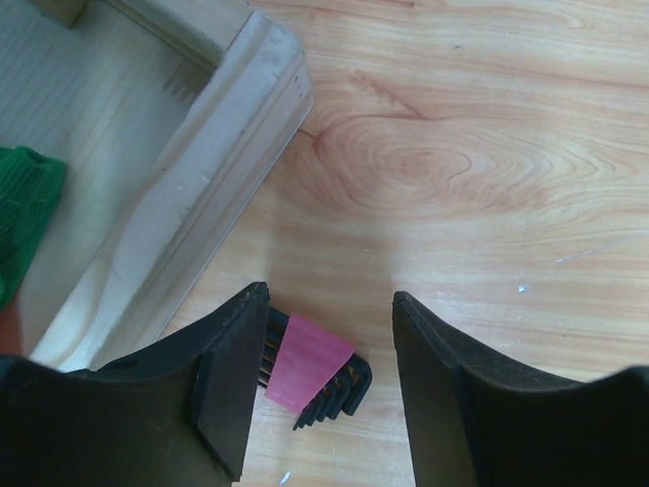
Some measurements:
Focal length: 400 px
Does the point at (x=239, y=249) appear deeper in the image than the point at (x=450, y=365)?
(1) Yes (2) No
(1) Yes
From the camera, how far is the point at (x=499, y=64)?
(1) 364 mm (2) 157 mm (3) 239 mm (4) 553 mm
(2) 157 mm
Please report the distance between the lens and the point at (x=160, y=135).
(1) 283 mm (2) 158 mm (3) 508 mm
(2) 158 mm
The point at (x=545, y=214) closer than 300 mm to the lens?
(1) Yes (2) No
(1) Yes
